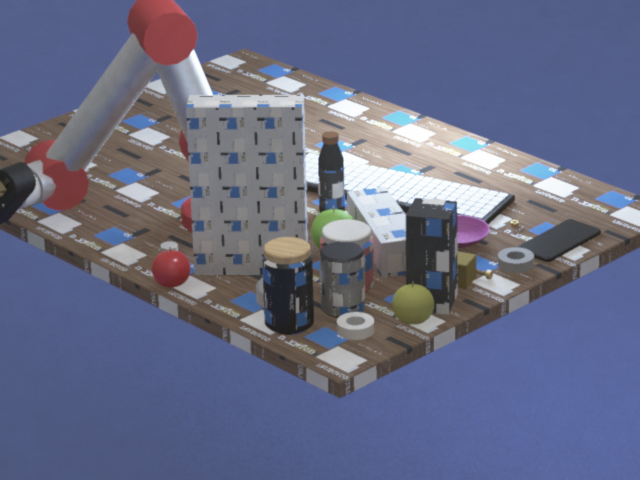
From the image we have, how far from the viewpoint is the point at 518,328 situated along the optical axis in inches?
228.76

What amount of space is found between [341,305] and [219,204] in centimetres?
28.7

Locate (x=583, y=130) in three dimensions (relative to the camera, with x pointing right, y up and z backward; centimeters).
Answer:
(76.8, 31.9, -689.2)

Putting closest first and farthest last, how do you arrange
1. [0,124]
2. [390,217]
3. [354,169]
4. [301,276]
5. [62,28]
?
[301,276]
[390,217]
[354,169]
[0,124]
[62,28]

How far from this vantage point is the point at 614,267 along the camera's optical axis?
6.096 m

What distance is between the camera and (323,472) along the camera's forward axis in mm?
5230

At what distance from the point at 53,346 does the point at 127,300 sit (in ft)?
0.942

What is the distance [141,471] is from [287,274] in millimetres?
1546

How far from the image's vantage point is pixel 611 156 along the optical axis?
6.721 meters

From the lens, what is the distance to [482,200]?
14.036ft

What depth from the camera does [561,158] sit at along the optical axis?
6.717 metres

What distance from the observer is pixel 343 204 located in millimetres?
4274

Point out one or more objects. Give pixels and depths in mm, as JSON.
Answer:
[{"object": "box", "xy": [382, 228], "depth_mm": 4068}]

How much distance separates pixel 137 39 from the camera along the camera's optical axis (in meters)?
4.058

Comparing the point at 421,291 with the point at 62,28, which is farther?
the point at 62,28

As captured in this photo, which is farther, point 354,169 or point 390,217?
point 354,169

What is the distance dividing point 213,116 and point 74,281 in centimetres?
222.5

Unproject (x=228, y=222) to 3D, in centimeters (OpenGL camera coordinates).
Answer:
(-15.6, 3.0, -402.5)
